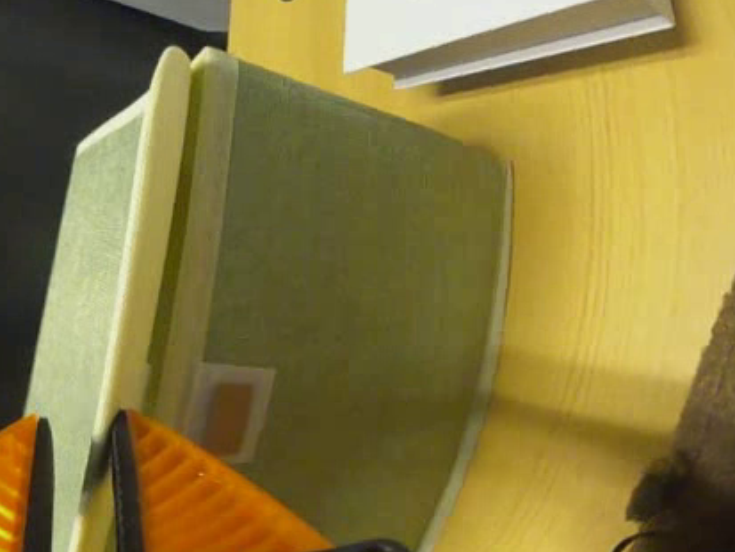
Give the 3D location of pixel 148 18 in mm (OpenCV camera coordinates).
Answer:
(-338, -496, 838)

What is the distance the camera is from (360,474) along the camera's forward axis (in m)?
0.21

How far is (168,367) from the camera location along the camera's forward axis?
0.14m

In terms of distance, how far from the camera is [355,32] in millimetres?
281

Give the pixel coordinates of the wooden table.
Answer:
[705, 107]

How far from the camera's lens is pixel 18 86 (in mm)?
725

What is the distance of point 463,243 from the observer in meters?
0.24

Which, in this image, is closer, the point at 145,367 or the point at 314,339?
the point at 145,367

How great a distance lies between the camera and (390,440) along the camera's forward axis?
0.22m

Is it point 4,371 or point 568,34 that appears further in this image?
point 4,371

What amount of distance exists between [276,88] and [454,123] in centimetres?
17.4

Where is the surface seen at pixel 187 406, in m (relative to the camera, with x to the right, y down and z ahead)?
(-0.046, 0.041, 0.151)

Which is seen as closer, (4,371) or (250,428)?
(250,428)

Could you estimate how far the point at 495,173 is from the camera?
268mm

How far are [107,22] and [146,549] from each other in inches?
37.84

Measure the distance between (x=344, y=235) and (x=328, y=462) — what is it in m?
0.09

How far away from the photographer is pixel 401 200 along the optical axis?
0.678 ft

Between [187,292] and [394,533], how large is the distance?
0.17 metres

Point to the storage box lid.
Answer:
(114,303)
